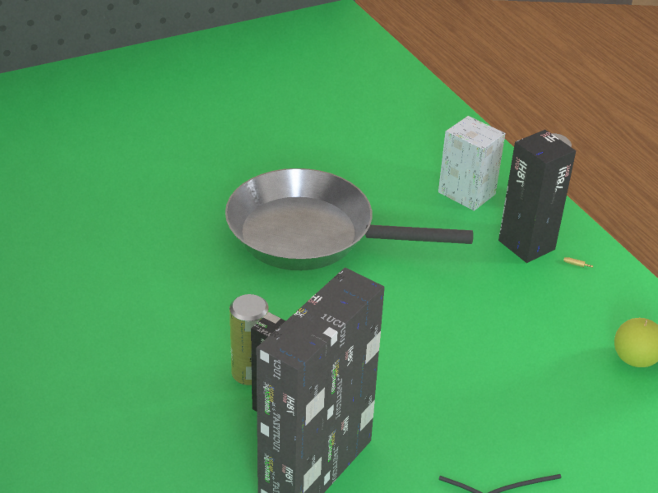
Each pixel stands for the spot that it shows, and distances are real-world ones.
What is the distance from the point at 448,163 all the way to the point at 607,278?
0.328 metres

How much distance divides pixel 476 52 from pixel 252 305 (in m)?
2.434

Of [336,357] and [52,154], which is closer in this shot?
[336,357]

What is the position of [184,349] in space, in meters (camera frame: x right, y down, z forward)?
(-0.212, 0.151, 1.659)

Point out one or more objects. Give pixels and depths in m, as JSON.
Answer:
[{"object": "pan", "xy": [312, 219], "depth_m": 1.898}]

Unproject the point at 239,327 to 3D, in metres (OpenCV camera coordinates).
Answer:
(-0.121, 0.110, 1.534)

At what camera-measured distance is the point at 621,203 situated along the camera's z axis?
10.380ft

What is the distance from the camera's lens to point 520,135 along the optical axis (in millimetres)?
3410

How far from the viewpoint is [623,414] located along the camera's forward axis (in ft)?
5.216

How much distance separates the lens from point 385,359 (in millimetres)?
1657

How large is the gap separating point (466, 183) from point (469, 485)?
23.85 inches

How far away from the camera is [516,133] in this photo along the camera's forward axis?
3.416 metres

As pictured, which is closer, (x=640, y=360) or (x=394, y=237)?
(x=640, y=360)

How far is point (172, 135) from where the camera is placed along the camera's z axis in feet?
6.829

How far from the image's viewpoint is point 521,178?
5.807 ft

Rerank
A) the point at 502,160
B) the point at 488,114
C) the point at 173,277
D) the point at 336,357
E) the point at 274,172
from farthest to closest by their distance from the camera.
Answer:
the point at 488,114 > the point at 502,160 > the point at 274,172 > the point at 173,277 > the point at 336,357

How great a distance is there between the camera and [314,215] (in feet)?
6.256

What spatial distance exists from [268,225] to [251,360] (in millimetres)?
367
